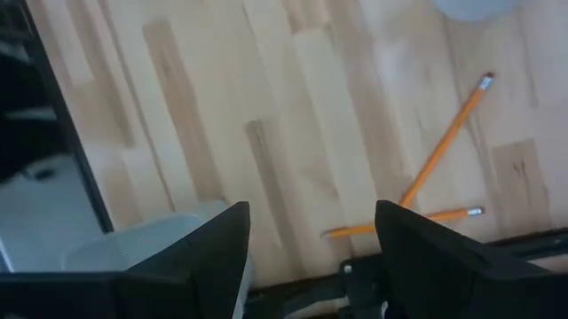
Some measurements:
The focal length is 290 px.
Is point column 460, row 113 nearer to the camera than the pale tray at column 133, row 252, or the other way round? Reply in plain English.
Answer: Measured from the camera, the closer of the pale tray at column 133, row 252 and point column 460, row 113 is point column 460, row 113.
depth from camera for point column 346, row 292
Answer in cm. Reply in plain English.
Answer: Looking through the camera, point column 346, row 292 is about 34.9 centimeters away.
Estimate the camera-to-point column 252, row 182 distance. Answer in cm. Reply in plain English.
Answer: Measured from the camera, point column 252, row 182 is 37.1 centimeters away.
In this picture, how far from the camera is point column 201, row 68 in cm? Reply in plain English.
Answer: The estimated depth of point column 201, row 68 from the camera is 35.5 centimeters.
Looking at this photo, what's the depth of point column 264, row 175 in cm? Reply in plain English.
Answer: Point column 264, row 175 lies at roughly 36.7 centimeters from the camera.
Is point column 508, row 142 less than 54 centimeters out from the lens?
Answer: yes
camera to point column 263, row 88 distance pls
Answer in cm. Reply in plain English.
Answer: Looking through the camera, point column 263, row 88 is about 34.8 centimeters away.
